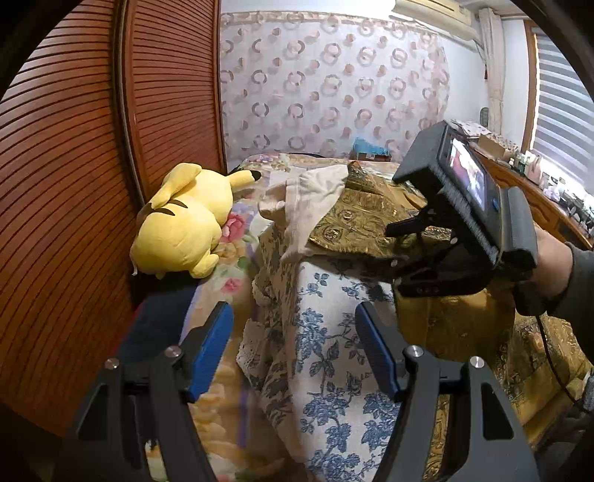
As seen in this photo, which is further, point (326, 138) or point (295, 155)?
point (326, 138)

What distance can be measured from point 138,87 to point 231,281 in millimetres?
612

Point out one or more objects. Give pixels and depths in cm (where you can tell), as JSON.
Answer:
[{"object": "yellow plush toy", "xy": [186, 223], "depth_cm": 50.3}, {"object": "brown slatted wardrobe", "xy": [74, 156]}, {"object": "blue-flowered white cloth", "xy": [334, 352], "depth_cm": 17.3}, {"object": "bed", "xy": [224, 255], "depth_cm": 60.9}]

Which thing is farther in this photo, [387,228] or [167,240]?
[167,240]

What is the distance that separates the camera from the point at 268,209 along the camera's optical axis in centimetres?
34.7

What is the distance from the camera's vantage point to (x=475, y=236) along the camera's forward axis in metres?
0.109

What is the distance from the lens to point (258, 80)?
1601mm

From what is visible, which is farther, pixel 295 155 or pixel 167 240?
pixel 295 155

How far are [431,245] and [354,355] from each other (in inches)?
6.40

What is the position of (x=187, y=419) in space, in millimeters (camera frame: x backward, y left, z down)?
(-44, 30, 48)

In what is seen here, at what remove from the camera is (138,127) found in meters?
0.453

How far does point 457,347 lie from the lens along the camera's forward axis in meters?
0.154

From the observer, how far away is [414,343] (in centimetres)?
17.1

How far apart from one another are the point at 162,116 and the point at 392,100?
1.964 m

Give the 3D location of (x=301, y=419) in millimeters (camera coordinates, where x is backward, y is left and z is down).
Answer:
(-130, -5, 124)

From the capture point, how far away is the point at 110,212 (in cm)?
43.4

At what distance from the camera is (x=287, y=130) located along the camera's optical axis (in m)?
1.895

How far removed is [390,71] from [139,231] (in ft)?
7.358
